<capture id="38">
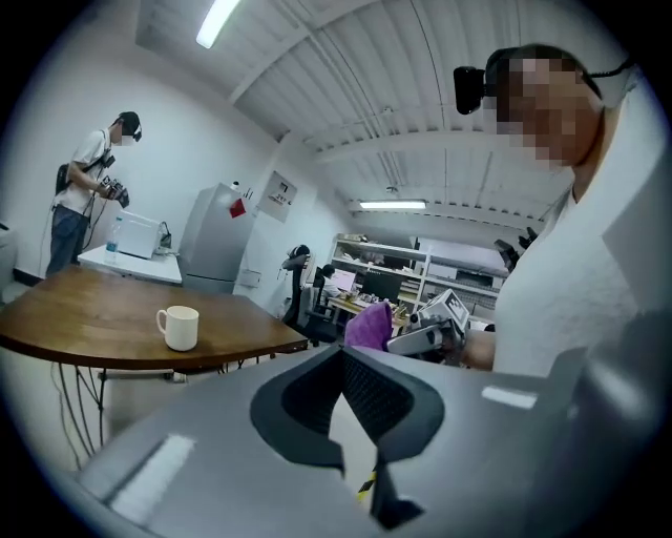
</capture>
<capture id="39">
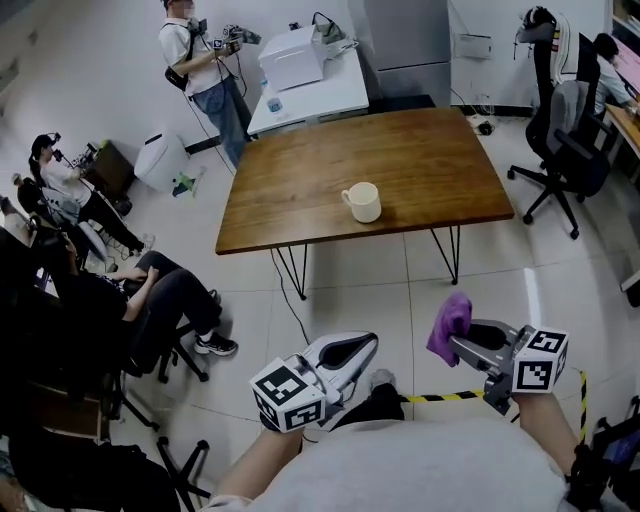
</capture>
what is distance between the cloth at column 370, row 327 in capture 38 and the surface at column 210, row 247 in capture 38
around 167 cm

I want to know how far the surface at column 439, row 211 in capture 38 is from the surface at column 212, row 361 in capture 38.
around 403 cm

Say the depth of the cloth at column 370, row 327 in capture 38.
around 21 cm

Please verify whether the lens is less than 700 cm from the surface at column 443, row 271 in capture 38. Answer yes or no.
yes

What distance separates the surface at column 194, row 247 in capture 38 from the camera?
around 113 cm

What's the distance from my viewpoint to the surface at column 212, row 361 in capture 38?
around 33 cm

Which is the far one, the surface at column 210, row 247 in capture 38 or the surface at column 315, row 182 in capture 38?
the surface at column 315, row 182 in capture 38

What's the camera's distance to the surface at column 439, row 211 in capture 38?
around 305 cm

